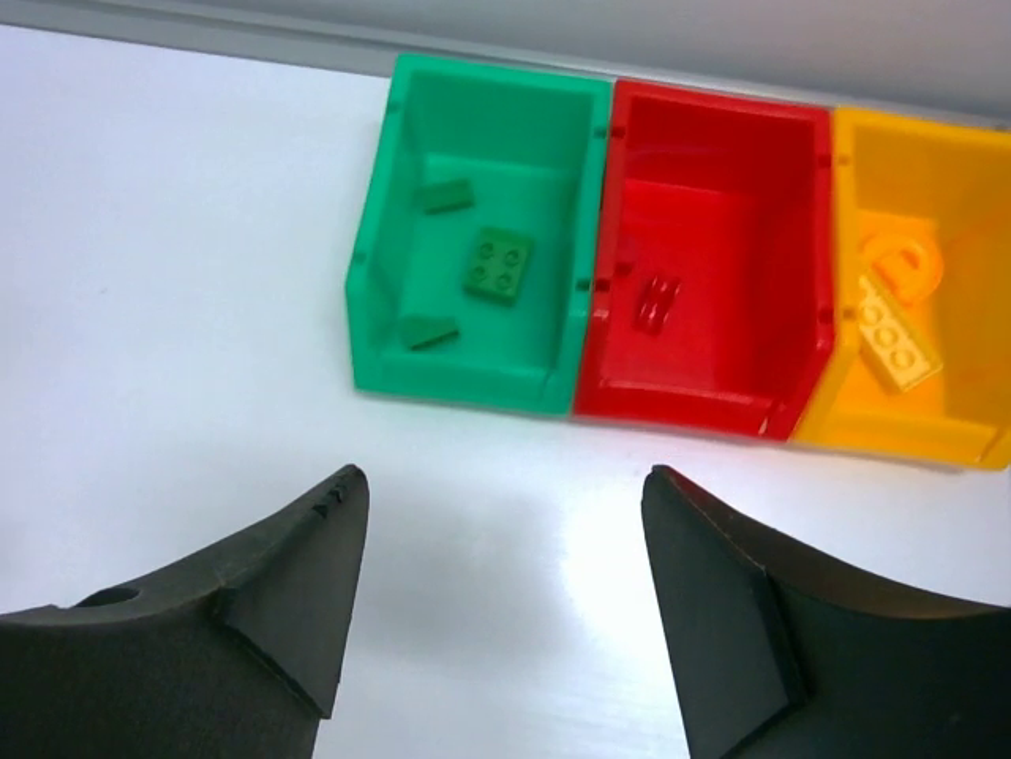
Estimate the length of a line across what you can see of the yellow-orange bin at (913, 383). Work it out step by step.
Actual size ≈ 18.1 cm
Opposite edges: (901, 454), (943, 126)
Size in the image = √((943 - 901)² + (454 - 126)²) = 331 px
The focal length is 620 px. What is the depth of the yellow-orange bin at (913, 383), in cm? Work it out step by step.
Distance = focal length · actual size / size in the image = 620 · 18.1 / 331 = 33.9 cm
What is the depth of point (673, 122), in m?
0.351
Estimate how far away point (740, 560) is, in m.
0.088
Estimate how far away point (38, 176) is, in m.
0.407
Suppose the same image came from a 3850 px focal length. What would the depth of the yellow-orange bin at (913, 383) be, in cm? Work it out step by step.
Distance = focal length · actual size / size in the image = 3850 · 18.1 / 331 = 210.5 cm
